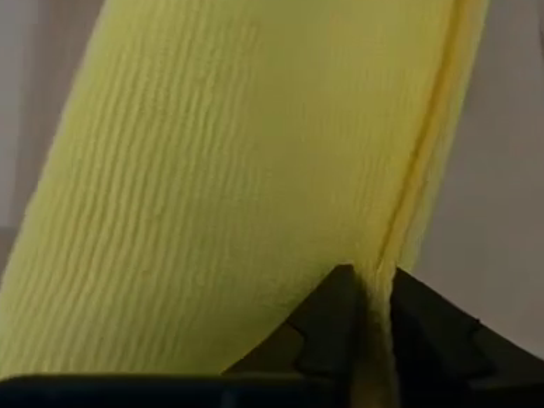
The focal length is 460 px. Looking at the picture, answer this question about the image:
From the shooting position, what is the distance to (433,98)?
0.378 ft

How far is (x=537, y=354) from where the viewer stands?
12.0 cm

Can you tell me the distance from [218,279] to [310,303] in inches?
1.02

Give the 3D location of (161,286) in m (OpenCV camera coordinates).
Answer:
(-0.022, 0.017, 0.097)

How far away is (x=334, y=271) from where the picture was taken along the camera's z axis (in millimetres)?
100

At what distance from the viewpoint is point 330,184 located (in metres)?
0.108

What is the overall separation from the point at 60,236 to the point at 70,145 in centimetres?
1.9

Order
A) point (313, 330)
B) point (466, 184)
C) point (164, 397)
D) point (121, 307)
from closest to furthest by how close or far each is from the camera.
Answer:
1. point (164, 397)
2. point (313, 330)
3. point (121, 307)
4. point (466, 184)

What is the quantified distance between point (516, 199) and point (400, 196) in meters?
0.043

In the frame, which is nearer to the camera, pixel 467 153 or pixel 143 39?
pixel 143 39

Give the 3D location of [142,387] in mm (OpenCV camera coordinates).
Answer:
(-10, 14, 35)

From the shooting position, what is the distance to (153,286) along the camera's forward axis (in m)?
0.097

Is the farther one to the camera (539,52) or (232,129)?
(539,52)

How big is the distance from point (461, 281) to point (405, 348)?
4.9 cm

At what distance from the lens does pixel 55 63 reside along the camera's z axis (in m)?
0.119

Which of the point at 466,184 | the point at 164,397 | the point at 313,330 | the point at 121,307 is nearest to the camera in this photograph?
the point at 164,397

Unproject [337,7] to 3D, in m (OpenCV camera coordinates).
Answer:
(0.016, -0.049, 0.112)

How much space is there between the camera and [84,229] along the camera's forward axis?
0.318 ft

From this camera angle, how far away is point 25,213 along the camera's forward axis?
0.372 ft

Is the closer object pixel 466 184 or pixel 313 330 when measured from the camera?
pixel 313 330

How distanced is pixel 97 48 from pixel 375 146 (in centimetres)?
6.6

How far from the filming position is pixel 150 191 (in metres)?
0.098

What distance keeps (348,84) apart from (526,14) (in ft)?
0.236
